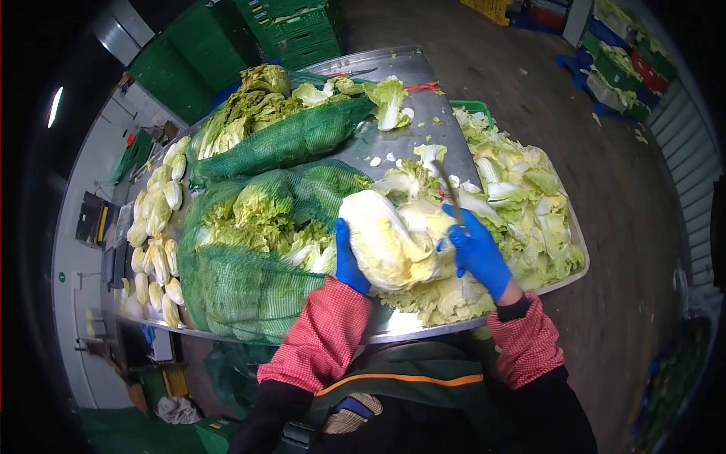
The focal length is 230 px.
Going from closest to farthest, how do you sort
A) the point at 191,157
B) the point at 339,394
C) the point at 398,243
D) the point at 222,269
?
the point at 339,394
the point at 398,243
the point at 222,269
the point at 191,157

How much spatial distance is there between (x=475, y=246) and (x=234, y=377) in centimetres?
161.1

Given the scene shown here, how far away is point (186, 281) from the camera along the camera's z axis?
49.8cm

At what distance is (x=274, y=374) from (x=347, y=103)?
2.422 ft

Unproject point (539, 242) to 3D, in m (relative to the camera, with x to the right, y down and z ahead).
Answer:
(0.527, 0.021, 0.624)

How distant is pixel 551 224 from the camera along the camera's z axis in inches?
25.99

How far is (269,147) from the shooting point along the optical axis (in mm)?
587

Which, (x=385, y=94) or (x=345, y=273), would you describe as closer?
(x=345, y=273)

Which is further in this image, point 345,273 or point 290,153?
point 290,153

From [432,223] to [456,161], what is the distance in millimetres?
222

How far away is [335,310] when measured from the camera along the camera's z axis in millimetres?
353

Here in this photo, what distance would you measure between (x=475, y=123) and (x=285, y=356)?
1.34m

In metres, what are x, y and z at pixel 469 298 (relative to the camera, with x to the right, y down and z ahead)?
(0.211, 0.143, 0.488)

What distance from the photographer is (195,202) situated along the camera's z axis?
1.849 feet

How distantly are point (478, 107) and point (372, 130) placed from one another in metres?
0.92

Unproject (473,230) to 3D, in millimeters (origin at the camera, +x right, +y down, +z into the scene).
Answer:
(138, -7, 315)

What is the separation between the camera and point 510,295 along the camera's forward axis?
11.02 inches

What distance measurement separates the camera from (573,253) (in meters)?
0.63

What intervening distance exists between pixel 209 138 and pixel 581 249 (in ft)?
4.58

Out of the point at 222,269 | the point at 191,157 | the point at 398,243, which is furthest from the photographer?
the point at 191,157

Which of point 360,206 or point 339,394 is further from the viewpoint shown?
point 360,206

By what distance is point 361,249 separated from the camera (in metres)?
0.34

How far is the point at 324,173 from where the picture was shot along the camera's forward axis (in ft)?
1.75
